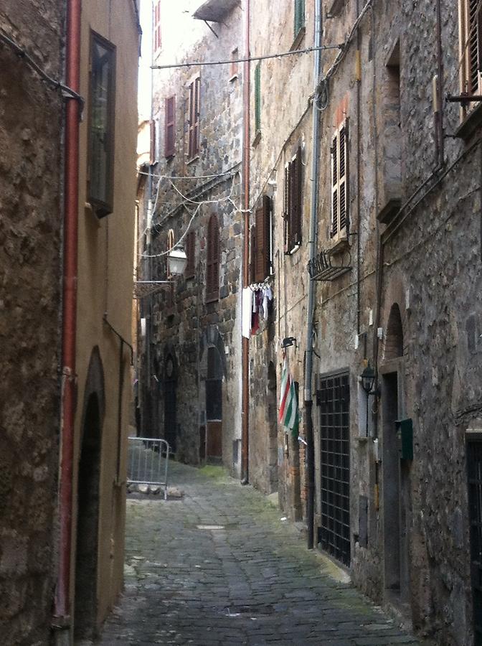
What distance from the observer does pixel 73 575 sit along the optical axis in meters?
5.77

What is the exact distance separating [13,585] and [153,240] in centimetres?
2345

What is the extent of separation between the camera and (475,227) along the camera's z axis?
6102 mm

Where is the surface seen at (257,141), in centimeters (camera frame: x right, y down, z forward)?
(31, -336, 1877)

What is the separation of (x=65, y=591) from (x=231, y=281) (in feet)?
51.2

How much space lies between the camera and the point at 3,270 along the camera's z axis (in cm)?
464

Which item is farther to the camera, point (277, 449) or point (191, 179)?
point (191, 179)

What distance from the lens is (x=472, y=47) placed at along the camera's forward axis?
6.23 m

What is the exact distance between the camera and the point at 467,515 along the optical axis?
6.26 m

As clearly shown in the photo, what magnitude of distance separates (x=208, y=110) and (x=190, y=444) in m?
7.66

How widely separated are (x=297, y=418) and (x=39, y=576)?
908cm

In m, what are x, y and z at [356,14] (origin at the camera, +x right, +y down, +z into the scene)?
(1.20, -3.21, 10.55)

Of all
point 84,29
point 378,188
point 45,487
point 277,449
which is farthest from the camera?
point 277,449

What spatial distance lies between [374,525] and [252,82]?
1248cm

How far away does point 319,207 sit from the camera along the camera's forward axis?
12281 mm

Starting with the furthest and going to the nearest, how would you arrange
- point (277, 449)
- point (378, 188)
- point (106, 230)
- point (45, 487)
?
point (277, 449) → point (378, 188) → point (106, 230) → point (45, 487)

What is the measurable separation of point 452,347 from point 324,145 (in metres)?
5.99

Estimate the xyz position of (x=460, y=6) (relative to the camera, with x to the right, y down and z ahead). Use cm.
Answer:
(139, -200, 640)

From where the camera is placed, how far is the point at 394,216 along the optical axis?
842cm

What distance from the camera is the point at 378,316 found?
9.16 metres

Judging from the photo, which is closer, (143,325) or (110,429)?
(110,429)

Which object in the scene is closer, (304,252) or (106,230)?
(106,230)

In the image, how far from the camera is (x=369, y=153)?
962 cm
